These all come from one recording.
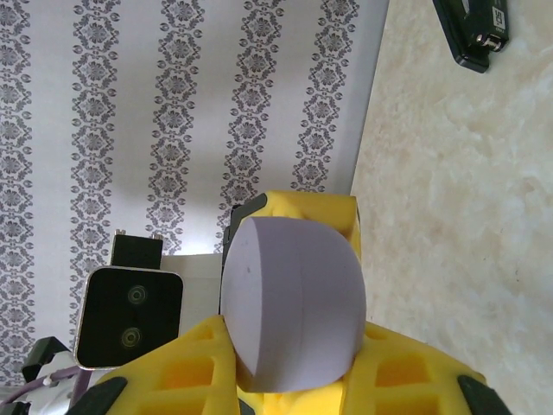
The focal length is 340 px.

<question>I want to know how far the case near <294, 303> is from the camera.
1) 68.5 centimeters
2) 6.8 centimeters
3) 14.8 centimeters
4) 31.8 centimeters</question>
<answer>2) 6.8 centimeters</answer>
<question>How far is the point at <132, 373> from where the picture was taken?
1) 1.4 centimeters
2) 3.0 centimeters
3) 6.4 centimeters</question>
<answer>3) 6.4 centimeters</answer>
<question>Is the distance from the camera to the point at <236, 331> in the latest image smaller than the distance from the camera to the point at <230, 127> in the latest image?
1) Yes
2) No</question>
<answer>1) Yes</answer>
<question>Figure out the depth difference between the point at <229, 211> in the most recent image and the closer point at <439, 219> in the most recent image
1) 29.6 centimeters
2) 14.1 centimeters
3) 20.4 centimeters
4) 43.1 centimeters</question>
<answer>1) 29.6 centimeters</answer>
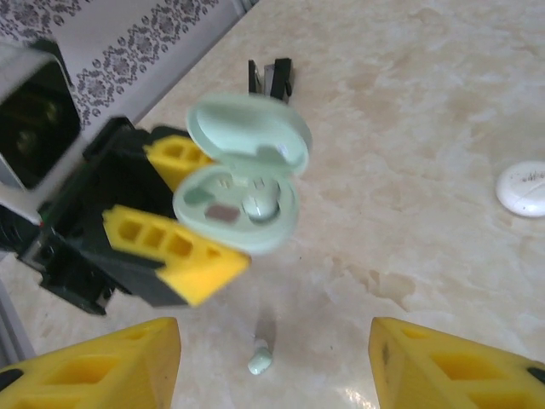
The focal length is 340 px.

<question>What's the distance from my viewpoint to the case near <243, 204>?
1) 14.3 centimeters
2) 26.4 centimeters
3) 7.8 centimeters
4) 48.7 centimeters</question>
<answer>1) 14.3 centimeters</answer>
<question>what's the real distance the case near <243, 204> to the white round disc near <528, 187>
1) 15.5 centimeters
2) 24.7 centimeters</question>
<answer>2) 24.7 centimeters</answer>
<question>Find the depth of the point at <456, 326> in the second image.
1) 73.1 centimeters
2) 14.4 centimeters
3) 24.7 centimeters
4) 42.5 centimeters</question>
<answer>3) 24.7 centimeters</answer>
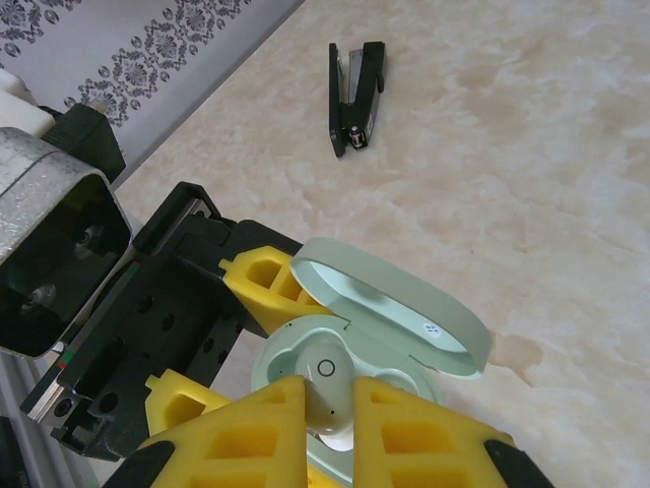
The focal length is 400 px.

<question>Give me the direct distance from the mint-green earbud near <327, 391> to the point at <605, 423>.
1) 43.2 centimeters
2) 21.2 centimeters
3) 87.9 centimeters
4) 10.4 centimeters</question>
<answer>2) 21.2 centimeters</answer>
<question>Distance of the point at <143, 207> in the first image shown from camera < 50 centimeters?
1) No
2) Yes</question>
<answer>1) No</answer>
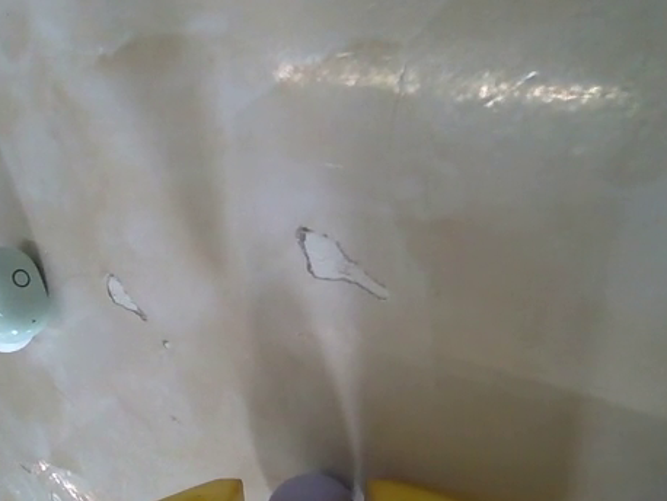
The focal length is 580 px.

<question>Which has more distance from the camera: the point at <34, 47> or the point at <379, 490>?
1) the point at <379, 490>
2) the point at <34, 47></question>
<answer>2) the point at <34, 47></answer>
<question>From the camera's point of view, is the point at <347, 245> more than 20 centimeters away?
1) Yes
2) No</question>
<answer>2) No</answer>
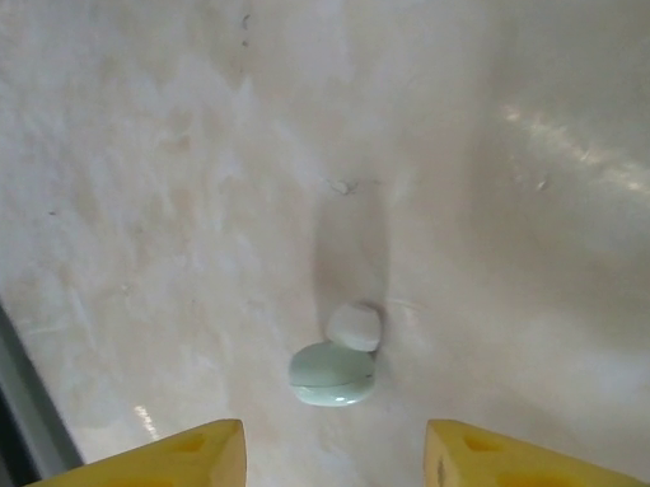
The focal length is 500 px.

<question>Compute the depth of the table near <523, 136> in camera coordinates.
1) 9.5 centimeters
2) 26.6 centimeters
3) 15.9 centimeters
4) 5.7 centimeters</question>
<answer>1) 9.5 centimeters</answer>
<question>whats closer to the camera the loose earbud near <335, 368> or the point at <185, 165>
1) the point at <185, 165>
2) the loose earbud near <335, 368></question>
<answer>2) the loose earbud near <335, 368></answer>
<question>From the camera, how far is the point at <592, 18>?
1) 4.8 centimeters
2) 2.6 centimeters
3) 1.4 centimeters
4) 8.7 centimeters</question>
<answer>4) 8.7 centimeters</answer>
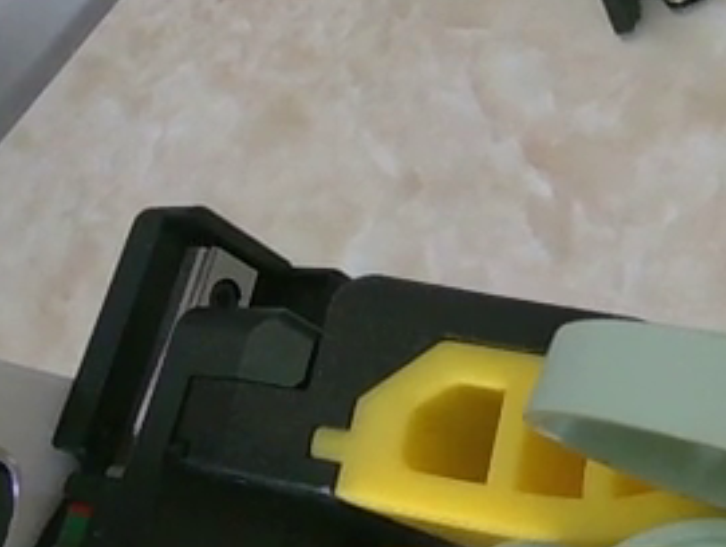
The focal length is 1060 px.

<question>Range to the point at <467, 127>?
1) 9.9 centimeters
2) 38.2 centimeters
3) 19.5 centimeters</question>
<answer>2) 38.2 centimeters</answer>
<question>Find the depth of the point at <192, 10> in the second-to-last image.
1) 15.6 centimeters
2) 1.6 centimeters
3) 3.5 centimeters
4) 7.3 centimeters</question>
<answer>1) 15.6 centimeters</answer>
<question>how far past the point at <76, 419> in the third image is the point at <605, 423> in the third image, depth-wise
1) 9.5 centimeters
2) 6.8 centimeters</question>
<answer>1) 9.5 centimeters</answer>
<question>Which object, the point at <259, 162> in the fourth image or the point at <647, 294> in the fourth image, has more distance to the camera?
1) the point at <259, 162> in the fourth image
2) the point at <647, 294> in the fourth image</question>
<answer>1) the point at <259, 162> in the fourth image</answer>
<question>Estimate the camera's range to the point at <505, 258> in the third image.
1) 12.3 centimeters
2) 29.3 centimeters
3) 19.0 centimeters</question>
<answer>2) 29.3 centimeters</answer>
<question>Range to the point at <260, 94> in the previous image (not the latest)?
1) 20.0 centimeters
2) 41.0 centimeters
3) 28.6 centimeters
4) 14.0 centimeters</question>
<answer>4) 14.0 centimeters</answer>
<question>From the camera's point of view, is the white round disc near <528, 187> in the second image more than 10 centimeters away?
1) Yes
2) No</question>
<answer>1) Yes</answer>
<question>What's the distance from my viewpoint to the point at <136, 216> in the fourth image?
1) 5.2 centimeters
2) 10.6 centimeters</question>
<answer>2) 10.6 centimeters</answer>
